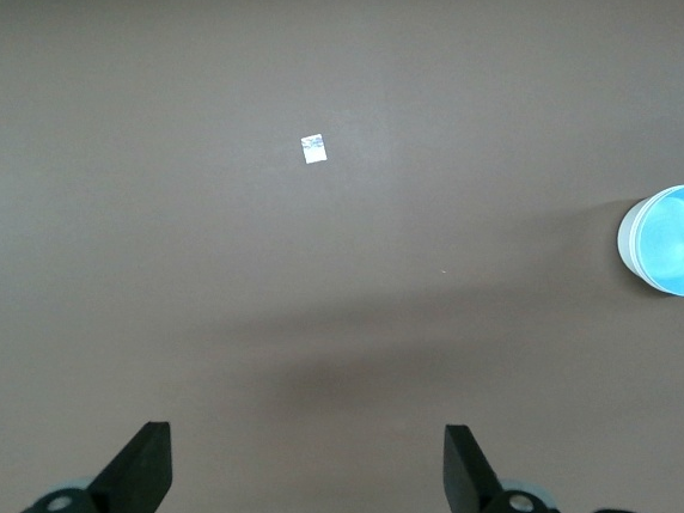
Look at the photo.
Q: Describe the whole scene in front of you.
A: A mostly bare, grey-brown surface fills the view, with soft shadows across it. A small whitish square piece lies in the upper middle, and a round container, white outside and light blue inside, is cut off by the right edge. Two black gripper fingers reach in from the bottom corners.
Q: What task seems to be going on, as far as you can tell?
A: Possibly picking up the small pale square; unclear
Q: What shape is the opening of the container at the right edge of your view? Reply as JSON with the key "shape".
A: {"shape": "round"}
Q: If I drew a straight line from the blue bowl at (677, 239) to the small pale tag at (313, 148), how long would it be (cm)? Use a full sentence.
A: The segment joining the blue bowl at (677, 239) and the small pale tag at (313, 148) has a length of 43.1 centimetres.
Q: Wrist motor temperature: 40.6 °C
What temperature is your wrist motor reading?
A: 40.6 °C
